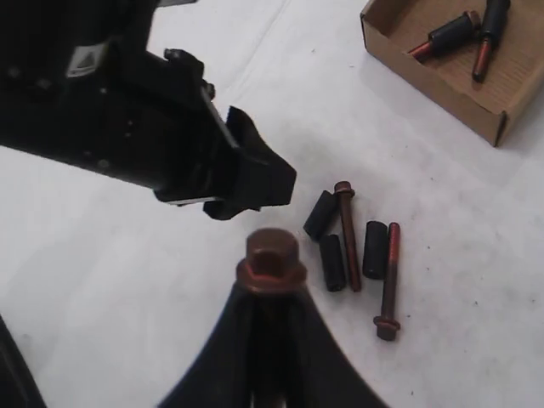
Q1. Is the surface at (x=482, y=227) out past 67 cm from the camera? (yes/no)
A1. no

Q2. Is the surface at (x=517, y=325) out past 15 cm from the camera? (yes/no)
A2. yes

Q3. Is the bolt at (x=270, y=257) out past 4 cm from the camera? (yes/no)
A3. yes

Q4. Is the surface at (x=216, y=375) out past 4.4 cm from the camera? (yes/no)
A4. yes

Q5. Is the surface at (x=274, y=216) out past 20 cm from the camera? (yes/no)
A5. yes

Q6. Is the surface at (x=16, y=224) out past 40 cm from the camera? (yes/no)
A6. yes

